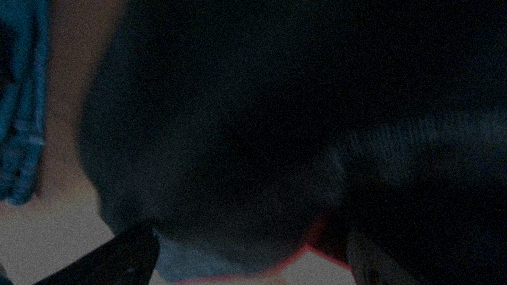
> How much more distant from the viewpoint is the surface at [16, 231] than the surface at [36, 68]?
11.5 cm
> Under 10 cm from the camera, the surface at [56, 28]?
No
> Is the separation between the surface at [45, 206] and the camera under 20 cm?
No
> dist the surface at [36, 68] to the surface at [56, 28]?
7.0 cm
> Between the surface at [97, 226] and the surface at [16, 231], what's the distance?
30.8 cm
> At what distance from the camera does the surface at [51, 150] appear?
34.7 cm
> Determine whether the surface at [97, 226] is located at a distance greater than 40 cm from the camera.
No
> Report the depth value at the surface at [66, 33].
30.0 cm
